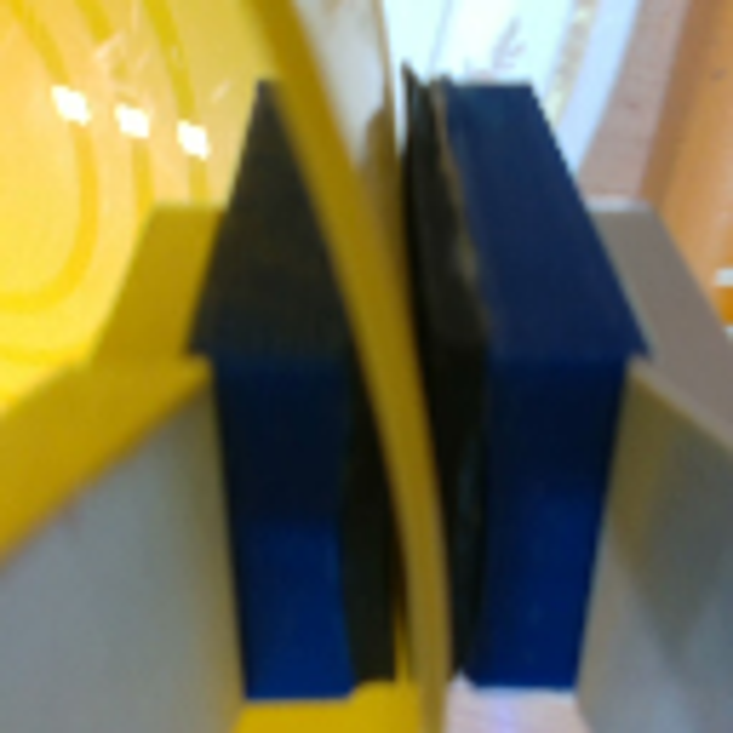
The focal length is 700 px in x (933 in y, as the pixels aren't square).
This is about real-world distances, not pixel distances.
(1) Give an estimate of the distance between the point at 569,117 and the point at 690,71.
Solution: ~3.3 centimetres
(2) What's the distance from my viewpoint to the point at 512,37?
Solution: ~18.3 centimetres
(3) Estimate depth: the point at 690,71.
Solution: ~19.2 centimetres
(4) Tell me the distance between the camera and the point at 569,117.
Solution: ~19.4 centimetres
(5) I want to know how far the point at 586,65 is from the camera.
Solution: ~18.8 centimetres
